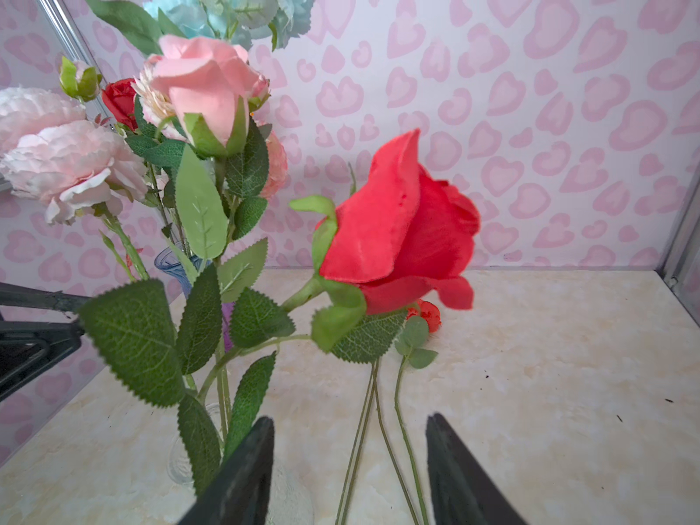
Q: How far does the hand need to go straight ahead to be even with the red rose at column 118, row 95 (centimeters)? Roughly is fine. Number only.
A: 32
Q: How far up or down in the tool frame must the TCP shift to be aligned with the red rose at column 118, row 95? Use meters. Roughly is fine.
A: 0.10 up
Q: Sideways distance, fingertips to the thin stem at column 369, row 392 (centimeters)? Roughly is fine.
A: 4 right
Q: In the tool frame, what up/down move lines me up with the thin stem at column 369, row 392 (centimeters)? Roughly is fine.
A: 30 down
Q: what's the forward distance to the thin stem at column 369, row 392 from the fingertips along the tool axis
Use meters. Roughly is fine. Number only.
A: 0.28
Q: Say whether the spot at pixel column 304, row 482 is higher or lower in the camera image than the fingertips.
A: lower
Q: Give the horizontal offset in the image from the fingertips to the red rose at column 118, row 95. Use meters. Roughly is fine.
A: 0.25 left
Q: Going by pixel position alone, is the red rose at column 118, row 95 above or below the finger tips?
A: above
